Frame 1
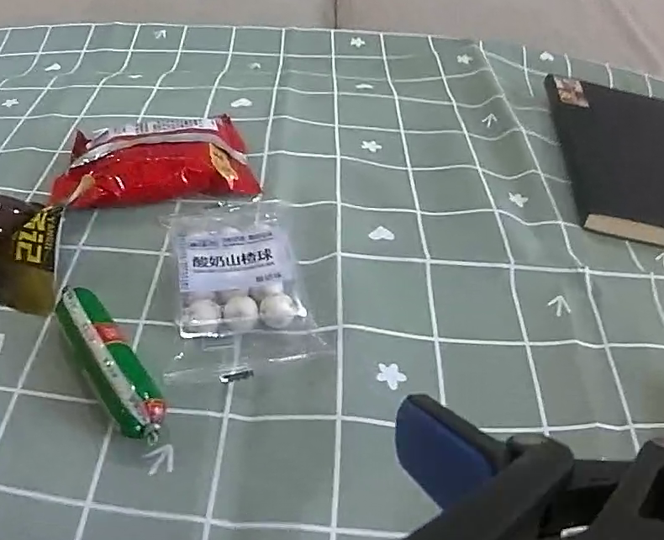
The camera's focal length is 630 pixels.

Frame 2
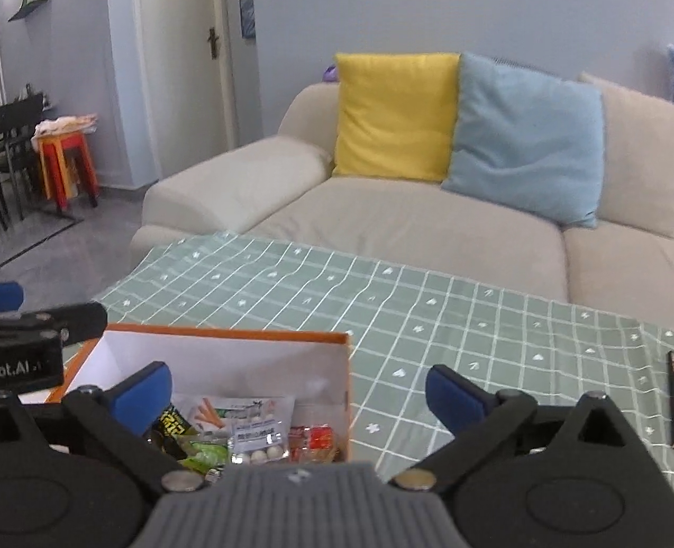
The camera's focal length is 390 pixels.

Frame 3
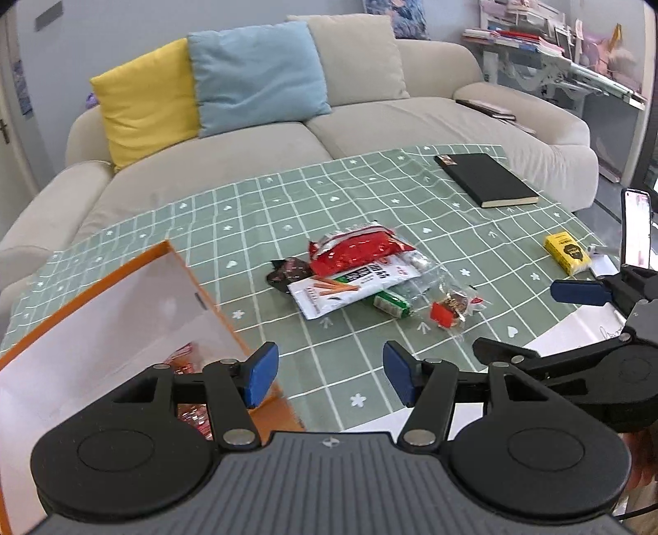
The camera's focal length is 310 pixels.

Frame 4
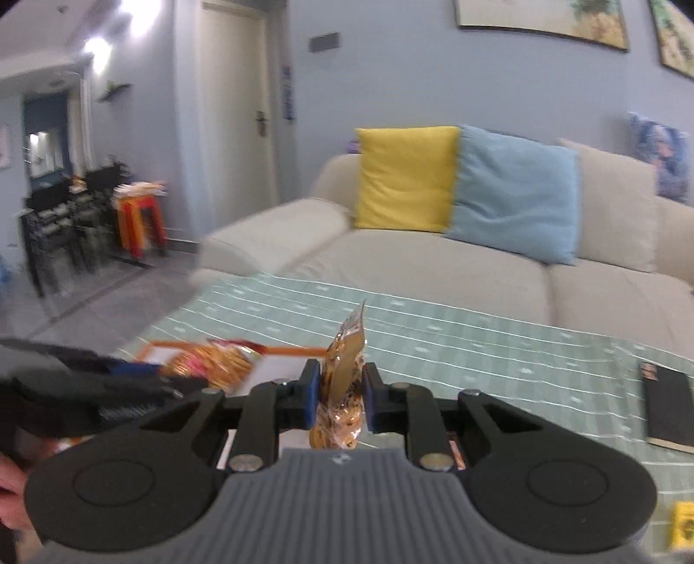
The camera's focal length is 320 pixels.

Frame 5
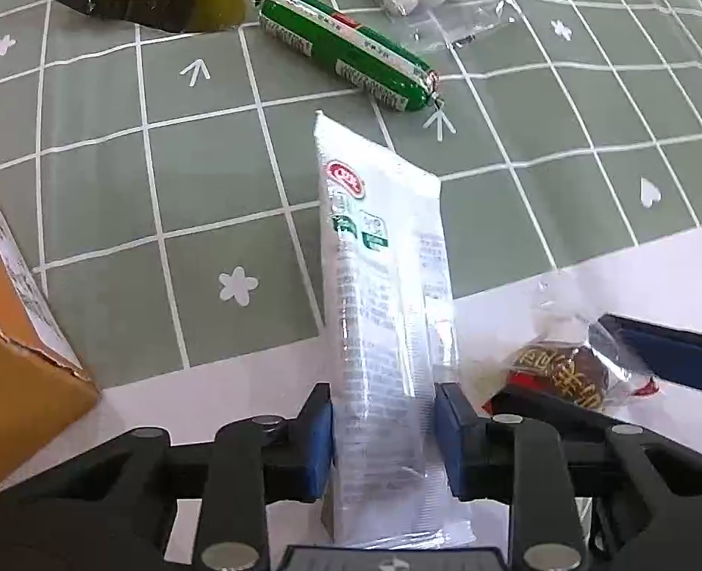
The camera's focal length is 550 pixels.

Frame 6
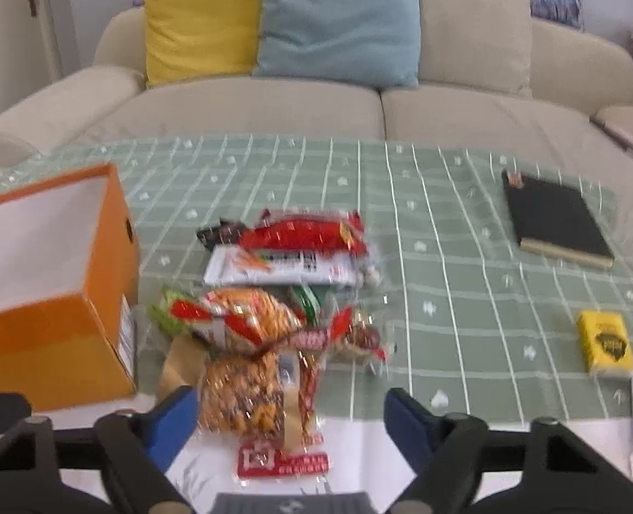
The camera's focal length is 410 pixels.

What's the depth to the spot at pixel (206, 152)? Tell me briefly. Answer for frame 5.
Approximately 7.9 inches.

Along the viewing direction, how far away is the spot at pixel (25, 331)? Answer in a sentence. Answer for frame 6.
The camera is 8.8 inches from the spot at pixel (25, 331).

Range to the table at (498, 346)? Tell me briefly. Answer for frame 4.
21.1 inches.

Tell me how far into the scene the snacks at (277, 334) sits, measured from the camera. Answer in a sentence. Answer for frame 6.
I'd say 12.1 inches.

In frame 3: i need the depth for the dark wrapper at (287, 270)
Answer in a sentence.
I'd estimate 13.9 inches.

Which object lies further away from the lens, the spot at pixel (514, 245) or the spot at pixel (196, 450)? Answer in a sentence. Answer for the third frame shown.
The spot at pixel (514, 245), it's more distant.

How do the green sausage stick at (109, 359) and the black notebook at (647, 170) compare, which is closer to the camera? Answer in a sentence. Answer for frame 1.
The green sausage stick is nearer.

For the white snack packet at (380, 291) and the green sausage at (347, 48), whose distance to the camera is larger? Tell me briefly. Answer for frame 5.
The green sausage.

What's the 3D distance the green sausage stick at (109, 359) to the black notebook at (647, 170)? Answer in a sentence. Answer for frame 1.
That's roughly 14.6 inches.

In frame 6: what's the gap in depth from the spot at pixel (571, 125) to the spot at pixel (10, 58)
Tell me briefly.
Just about 41.0 inches.

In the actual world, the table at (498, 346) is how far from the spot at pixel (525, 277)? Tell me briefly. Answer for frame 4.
12.8 inches

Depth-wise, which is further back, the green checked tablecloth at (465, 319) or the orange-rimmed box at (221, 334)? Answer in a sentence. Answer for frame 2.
My answer is the green checked tablecloth.

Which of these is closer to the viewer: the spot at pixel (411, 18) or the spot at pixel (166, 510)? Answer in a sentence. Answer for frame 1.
That's the spot at pixel (166, 510).

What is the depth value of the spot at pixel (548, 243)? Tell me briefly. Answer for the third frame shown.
Roughly 14.7 inches.

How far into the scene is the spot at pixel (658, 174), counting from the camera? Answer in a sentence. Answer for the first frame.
It's about 15.9 inches away.

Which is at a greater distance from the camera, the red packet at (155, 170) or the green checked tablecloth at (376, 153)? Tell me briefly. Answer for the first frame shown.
Probably the green checked tablecloth.

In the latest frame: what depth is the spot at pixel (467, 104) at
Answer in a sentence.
It's 33.9 inches away.

